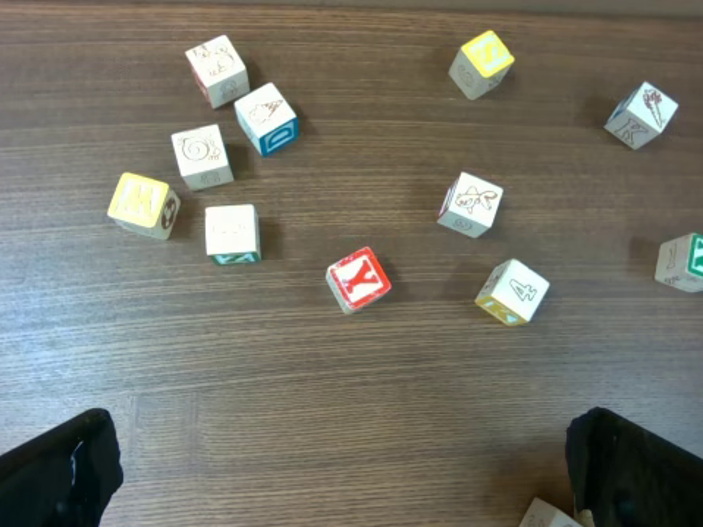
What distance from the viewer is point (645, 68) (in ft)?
1.263

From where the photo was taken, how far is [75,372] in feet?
0.960

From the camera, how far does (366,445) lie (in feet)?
0.980

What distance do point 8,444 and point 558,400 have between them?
345 millimetres

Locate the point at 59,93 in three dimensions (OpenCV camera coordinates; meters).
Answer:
(-0.206, -0.120, 0.333)

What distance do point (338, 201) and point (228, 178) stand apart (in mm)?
76

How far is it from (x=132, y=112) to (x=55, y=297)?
5.39 inches

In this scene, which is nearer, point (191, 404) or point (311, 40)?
point (191, 404)

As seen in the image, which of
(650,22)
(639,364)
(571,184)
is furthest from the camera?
(650,22)

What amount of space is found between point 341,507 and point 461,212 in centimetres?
19.9

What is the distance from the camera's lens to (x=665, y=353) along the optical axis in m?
0.330

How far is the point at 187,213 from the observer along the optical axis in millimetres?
322

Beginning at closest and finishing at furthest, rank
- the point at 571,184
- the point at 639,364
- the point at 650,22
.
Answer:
the point at 639,364, the point at 571,184, the point at 650,22

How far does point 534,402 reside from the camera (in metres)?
0.314

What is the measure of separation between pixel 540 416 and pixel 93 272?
308 millimetres

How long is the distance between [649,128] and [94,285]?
397mm

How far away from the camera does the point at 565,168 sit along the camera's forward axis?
1.169 feet

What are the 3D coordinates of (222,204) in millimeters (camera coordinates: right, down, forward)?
(-88, -40, 325)

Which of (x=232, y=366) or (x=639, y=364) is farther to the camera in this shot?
(x=639, y=364)

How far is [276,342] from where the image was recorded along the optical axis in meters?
0.308

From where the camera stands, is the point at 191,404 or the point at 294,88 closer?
the point at 191,404

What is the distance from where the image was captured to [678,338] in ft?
1.094

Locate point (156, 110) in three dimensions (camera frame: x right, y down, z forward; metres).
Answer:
(-0.138, -0.108, 0.337)
